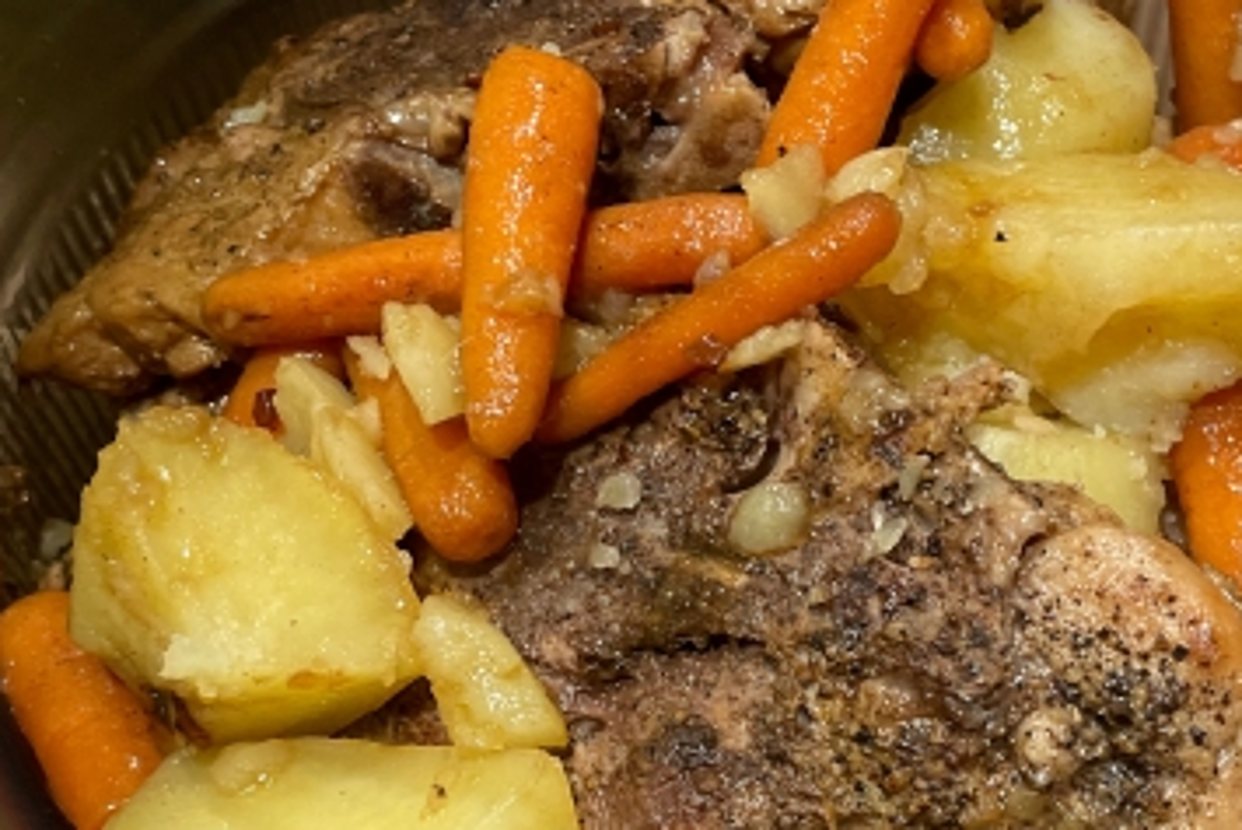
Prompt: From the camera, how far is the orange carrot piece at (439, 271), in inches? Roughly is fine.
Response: 14 inches.

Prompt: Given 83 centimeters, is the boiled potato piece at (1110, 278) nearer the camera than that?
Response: Yes.

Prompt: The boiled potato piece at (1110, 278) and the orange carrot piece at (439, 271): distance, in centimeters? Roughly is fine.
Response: 9 centimeters.

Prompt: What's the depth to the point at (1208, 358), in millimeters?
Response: 357 millimeters.

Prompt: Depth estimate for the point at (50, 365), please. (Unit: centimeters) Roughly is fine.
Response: 38 centimeters.

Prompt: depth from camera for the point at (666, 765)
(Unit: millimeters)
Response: 341 millimeters.

